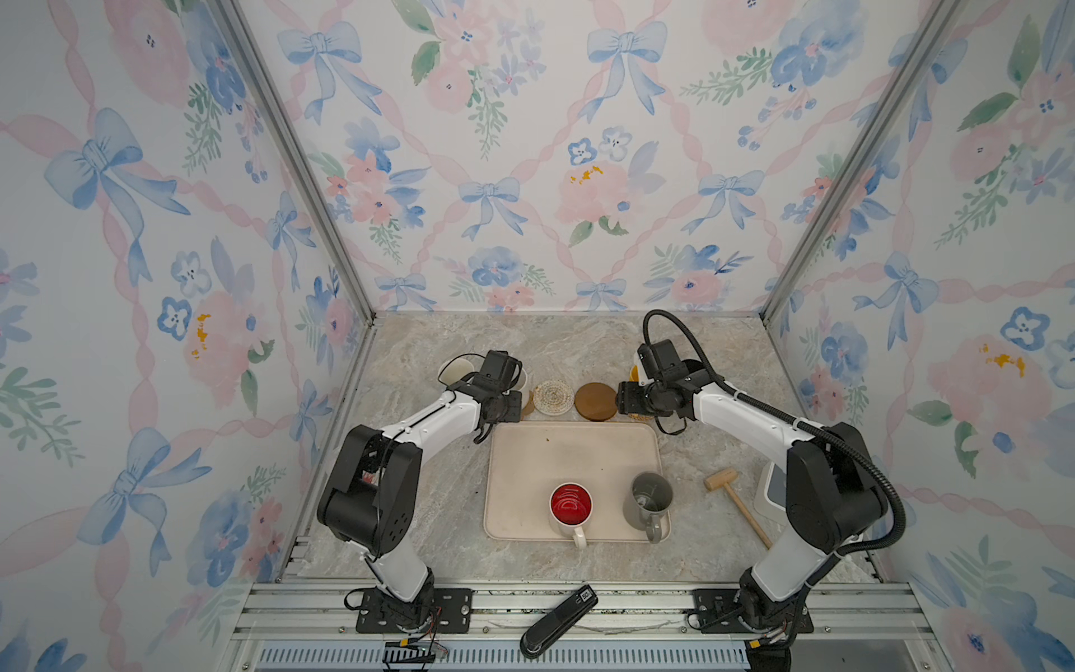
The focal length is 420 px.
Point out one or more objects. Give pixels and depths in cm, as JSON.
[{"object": "multicolour woven rope coaster", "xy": [552, 399], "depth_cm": 103.7}, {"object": "grey mug", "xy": [648, 495], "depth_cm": 87.4}, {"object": "beige serving tray", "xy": [606, 457], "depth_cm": 95.9}, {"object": "wooden mallet", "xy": [723, 477], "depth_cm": 90.1}, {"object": "red interior white mug", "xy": [571, 503], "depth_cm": 86.3}, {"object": "black handheld device", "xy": [581, 601], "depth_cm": 73.3}]
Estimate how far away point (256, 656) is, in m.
0.718
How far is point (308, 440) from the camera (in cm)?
96.8
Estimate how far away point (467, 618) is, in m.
0.746
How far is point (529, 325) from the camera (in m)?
1.211
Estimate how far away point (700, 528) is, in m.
0.853
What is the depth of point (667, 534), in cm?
83.1
